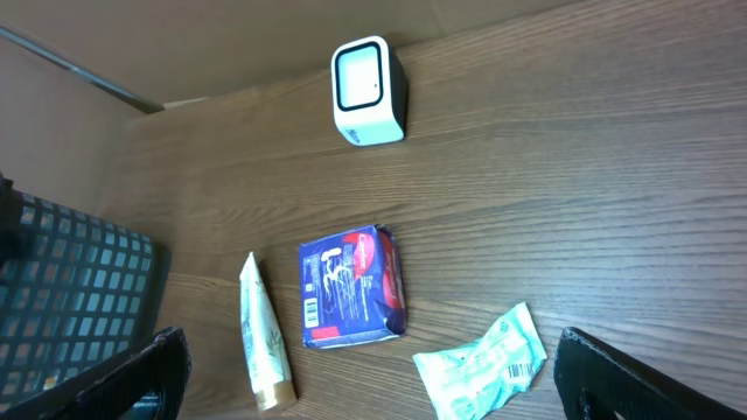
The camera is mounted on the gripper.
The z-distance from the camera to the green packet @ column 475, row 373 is 37.3 centimetres.
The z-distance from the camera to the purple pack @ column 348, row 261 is 44.4 centimetres.
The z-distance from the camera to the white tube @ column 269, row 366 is 48.0 centimetres.
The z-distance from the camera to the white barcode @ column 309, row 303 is 46.1 centimetres.
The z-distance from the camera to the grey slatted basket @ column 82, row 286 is 56.8 centimetres.
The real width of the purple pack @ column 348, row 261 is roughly 12.8 centimetres.
